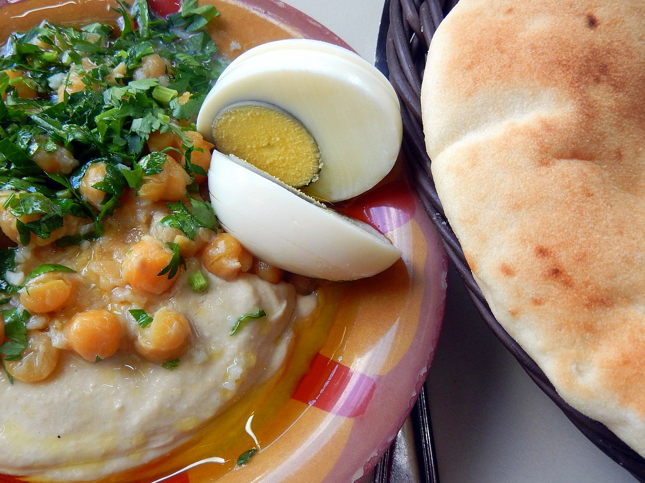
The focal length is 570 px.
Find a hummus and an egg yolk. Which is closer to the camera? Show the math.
Hummus: at (87, 390), depth ≈ 13.8 cm
Egg yolk: at (268, 142), depth ≈ 16.4 cm
Compare the depths: 13.8 < 16.4
Closer to the camera: hummus
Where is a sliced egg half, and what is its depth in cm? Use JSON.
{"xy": [319, 109], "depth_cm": 15.5}
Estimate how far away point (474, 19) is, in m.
0.134
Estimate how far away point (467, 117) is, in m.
0.128
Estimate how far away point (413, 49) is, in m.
0.157
